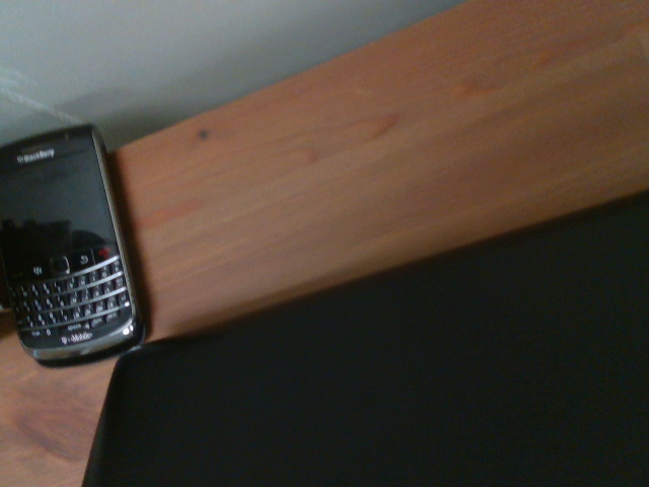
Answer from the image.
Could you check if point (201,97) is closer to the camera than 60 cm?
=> yes
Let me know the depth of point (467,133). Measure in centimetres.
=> It's roughly 27.6 cm from the lens.
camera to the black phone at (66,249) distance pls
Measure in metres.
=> 0.281 m from the camera.
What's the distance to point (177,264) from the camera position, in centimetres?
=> Somewhere near 29.0 cm.
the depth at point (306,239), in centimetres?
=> It's about 28.3 cm away.
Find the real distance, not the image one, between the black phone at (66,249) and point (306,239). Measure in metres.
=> They're about 0.109 m apart.
